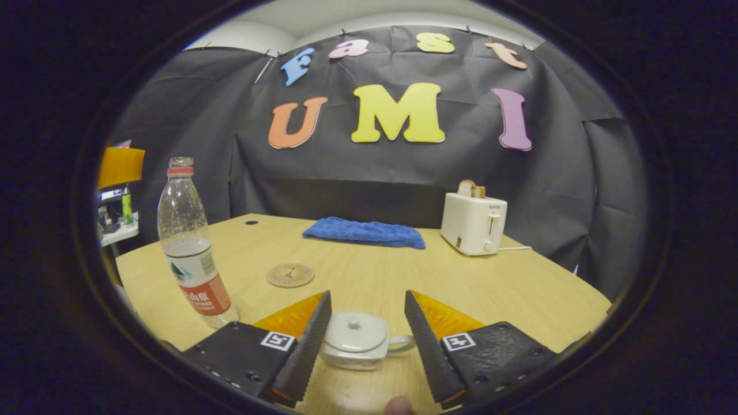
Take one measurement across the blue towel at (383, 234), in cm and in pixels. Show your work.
True size ≈ 35.6 cm
Opposite edges: (310, 226), (423, 239)
Size in pixels = sqrt((423 - 310)^2 + (239 - 226)^2) = 114 px
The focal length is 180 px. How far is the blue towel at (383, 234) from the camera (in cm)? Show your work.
Distance = focal length * true size / size in pixels = 180 * 35.6 / 114 = 56.2 cm
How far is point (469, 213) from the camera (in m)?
0.41
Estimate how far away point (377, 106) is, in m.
0.63
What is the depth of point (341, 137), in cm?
69.0
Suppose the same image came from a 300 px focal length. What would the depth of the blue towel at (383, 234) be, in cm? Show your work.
Distance = focal length * true size / size in pixels = 300 * 35.6 / 114 = 93.7 cm
